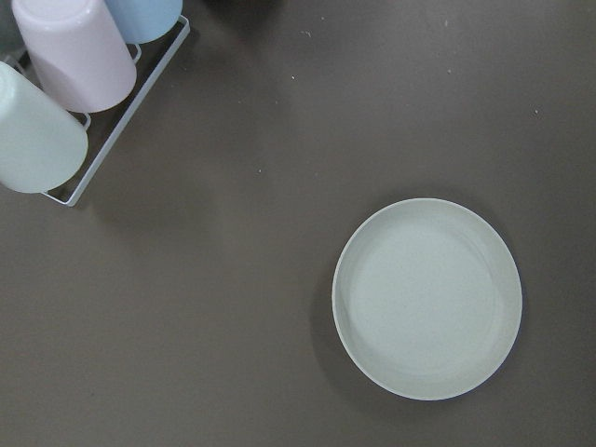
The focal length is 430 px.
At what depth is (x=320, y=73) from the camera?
472 millimetres

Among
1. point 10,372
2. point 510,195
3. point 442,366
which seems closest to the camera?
point 10,372

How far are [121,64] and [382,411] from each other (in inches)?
15.76

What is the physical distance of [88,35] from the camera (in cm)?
30.4

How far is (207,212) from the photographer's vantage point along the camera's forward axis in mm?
438

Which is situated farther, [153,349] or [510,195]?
[510,195]

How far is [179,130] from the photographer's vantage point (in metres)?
0.444

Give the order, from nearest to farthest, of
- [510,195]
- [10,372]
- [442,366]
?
1. [10,372]
2. [442,366]
3. [510,195]

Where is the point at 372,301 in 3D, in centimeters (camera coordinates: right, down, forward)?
(7.7, 7.8, 44.9)

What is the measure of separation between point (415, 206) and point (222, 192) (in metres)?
0.200

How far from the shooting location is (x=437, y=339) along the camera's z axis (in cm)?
45.4

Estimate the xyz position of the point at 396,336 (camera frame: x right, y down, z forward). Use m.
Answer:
(0.101, 0.115, 0.449)

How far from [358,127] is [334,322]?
21.0 cm

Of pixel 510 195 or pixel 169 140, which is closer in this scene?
pixel 169 140

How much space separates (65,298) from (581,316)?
0.543 meters

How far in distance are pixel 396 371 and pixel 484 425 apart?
114 mm

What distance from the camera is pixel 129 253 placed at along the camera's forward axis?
0.423 metres

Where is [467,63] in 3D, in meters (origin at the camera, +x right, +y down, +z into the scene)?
(0.195, -0.187, 0.498)

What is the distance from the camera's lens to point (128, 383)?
40.8 cm

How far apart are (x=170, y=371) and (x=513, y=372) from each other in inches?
14.06

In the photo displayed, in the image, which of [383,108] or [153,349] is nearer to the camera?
[153,349]

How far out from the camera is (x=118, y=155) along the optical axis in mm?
433

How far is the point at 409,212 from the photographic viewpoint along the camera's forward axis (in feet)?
1.486
